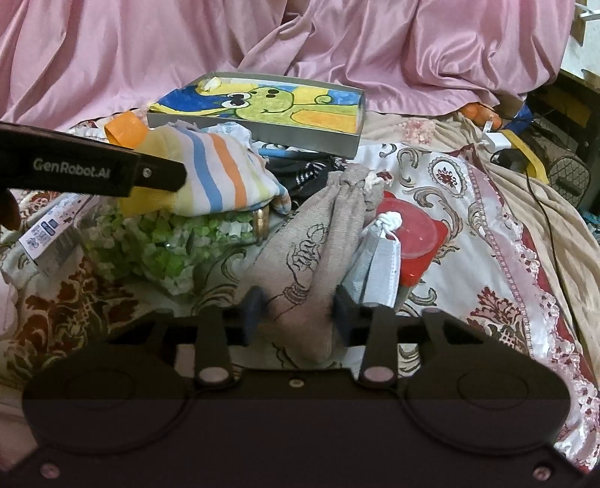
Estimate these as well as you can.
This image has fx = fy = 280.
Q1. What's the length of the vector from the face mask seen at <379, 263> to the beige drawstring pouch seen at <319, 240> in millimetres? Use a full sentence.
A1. The face mask seen at <379, 263> and the beige drawstring pouch seen at <319, 240> are 41 mm apart.

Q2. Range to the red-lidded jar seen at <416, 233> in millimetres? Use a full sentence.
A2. The camera is separated from the red-lidded jar seen at <416, 233> by 201 mm.

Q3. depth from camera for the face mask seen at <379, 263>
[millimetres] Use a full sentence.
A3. Seen from the camera, the face mask seen at <379, 263> lies at a depth of 172 mm.

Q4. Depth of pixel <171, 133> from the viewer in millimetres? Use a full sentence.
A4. By my estimate, pixel <171, 133> is 164 mm from the camera.

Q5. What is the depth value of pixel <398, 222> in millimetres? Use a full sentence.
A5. In this image, the depth of pixel <398, 222> is roughly 196 mm.

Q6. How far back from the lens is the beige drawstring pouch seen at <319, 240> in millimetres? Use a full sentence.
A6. The distance from the camera to the beige drawstring pouch seen at <319, 240> is 174 mm.

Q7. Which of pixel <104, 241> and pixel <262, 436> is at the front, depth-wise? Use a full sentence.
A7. Comparing pixel <104, 241> and pixel <262, 436>, the smaller distance from the camera belongs to pixel <262, 436>.

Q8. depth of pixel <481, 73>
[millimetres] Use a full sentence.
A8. The camera sees pixel <481, 73> at a depth of 447 mm.

